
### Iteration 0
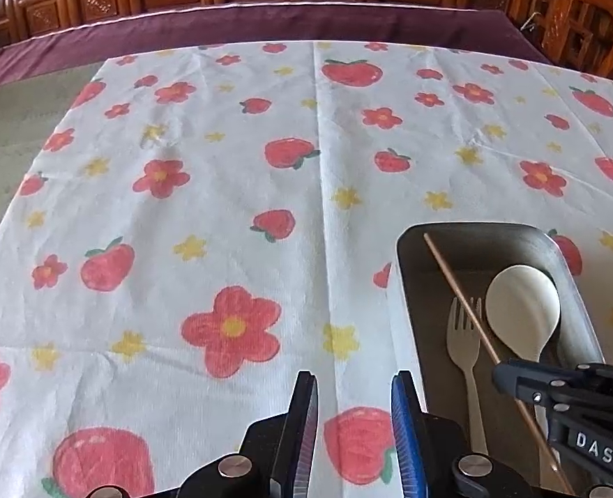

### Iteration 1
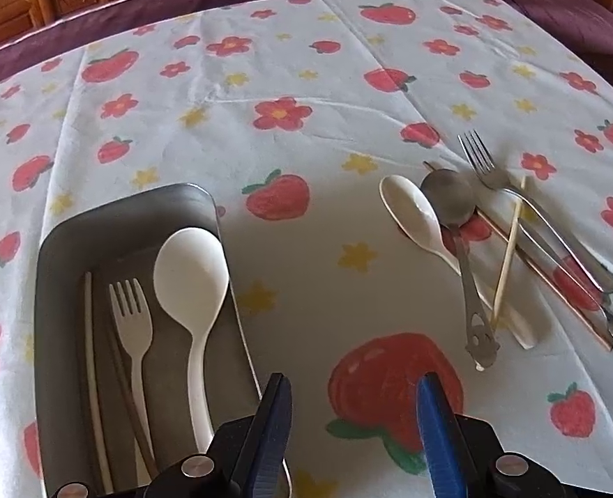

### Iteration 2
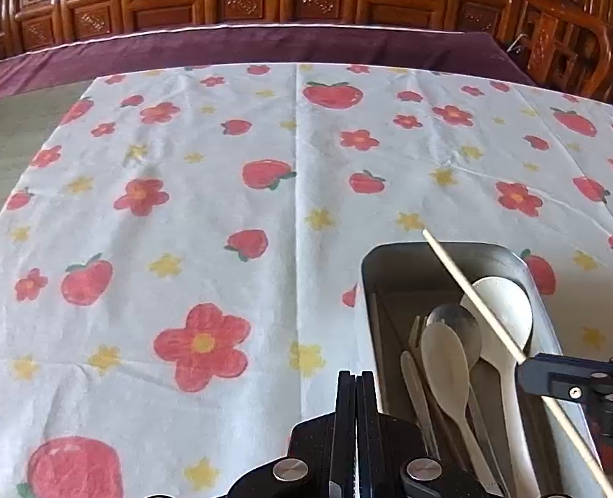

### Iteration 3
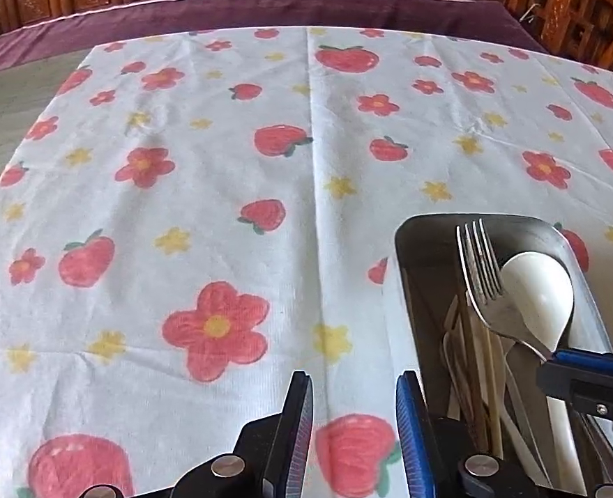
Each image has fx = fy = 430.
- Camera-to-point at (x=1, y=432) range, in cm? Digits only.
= 21.4
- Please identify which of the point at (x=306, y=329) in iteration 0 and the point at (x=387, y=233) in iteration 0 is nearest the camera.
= point at (x=306, y=329) in iteration 0
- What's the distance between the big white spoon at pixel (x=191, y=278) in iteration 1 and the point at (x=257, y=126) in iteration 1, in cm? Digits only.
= 17.9
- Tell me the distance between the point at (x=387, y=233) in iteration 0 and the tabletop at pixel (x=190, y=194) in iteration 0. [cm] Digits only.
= 18.1
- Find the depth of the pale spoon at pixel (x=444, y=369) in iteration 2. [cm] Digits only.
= 26.0
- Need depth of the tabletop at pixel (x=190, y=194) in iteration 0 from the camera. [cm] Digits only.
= 38.1
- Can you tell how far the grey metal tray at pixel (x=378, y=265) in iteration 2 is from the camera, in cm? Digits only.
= 29.2
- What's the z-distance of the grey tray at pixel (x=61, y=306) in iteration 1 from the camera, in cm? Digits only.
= 24.9
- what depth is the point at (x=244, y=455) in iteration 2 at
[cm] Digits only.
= 24.0
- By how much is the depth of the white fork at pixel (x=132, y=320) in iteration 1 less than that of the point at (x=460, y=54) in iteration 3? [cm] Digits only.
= 28.6
